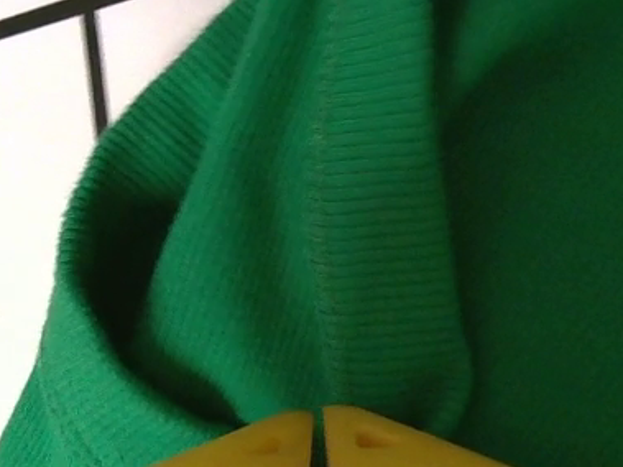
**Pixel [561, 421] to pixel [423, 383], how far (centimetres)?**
2.0

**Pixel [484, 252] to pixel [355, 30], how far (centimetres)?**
3.7

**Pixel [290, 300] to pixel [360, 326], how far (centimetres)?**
1.2

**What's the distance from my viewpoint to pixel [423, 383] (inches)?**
3.6

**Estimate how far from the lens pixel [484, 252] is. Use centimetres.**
9.5

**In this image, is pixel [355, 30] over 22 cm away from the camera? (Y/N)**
N

